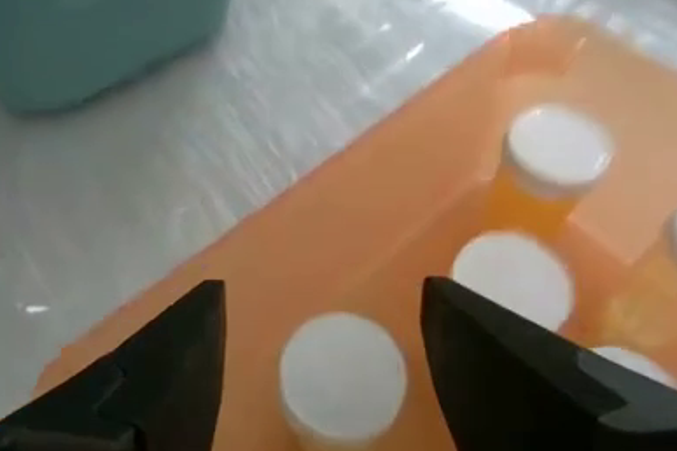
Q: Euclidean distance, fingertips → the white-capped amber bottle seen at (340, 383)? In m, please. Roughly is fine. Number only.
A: 0.02
